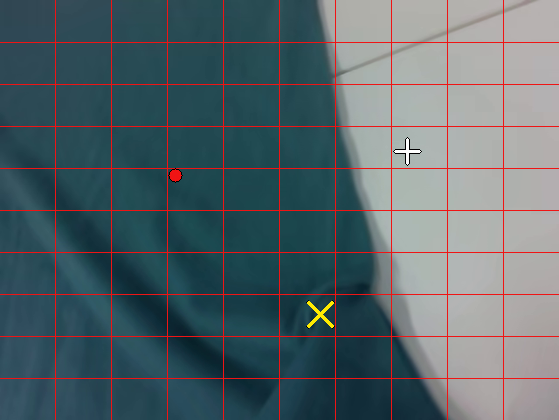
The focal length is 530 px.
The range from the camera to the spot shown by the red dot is 12.5 inches.
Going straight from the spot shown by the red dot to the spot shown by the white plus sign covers 5.5 inches.
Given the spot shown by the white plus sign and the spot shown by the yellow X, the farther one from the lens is the spot shown by the white plus sign.
